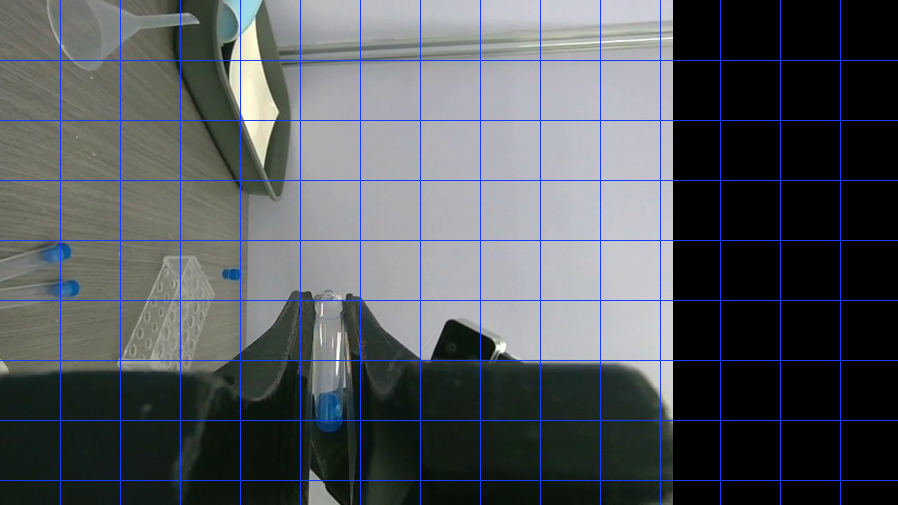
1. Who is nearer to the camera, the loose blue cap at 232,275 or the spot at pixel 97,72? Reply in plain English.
Of the loose blue cap at 232,275 and the spot at pixel 97,72, the one in front from the camera's view is the spot at pixel 97,72.
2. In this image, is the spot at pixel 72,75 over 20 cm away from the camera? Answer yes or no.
Yes.
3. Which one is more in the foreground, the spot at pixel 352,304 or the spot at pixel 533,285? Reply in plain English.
Looking at the spot at pixel 352,304 and the spot at pixel 533,285, the camera sits closer to the spot at pixel 352,304.
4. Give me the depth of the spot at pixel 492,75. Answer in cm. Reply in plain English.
The estimated depth of the spot at pixel 492,75 from the camera is 79.7 cm.
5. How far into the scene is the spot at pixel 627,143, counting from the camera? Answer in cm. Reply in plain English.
Seen from the camera, the spot at pixel 627,143 lies at a depth of 75.4 cm.
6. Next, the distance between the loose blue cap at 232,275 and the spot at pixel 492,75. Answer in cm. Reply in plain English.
The 3D distance between the loose blue cap at 232,275 and the spot at pixel 492,75 comes to 65.9 cm.
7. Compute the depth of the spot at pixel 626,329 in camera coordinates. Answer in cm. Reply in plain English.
The camera's distance to the spot at pixel 626,329 comes out to 71.9 cm.
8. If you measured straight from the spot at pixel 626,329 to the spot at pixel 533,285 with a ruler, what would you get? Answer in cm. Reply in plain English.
The 3D distance between the spot at pixel 626,329 and the spot at pixel 533,285 comes to 17.3 cm.
